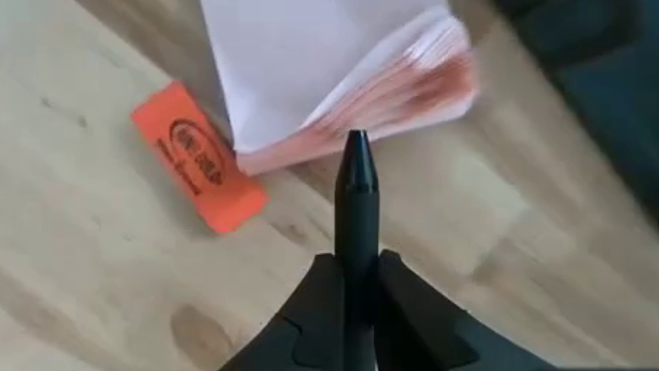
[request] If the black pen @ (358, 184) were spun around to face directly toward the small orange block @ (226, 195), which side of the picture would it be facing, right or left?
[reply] left
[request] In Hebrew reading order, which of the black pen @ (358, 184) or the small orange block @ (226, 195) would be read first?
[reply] the black pen
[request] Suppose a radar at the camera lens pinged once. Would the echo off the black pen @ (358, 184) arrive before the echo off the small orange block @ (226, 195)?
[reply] yes
